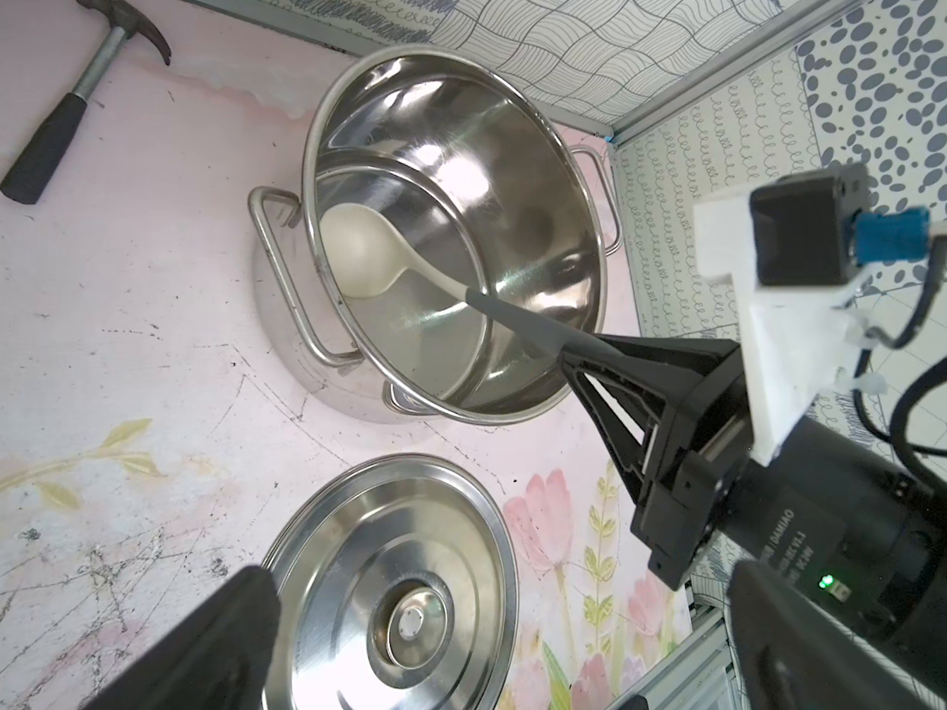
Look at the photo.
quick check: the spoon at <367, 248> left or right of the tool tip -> left
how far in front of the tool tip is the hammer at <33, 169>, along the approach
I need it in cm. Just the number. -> 26.2
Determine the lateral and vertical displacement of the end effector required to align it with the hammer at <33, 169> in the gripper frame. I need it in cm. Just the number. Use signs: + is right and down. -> (-31.2, -3.0)
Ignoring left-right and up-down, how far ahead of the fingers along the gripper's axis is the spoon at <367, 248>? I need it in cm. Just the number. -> 31.2
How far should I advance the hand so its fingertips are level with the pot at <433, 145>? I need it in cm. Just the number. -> 41.9
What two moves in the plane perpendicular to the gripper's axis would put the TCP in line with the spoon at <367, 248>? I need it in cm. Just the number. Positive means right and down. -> (-11.1, 3.9)
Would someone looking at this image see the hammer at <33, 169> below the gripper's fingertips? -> no
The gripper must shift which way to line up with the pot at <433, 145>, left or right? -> left
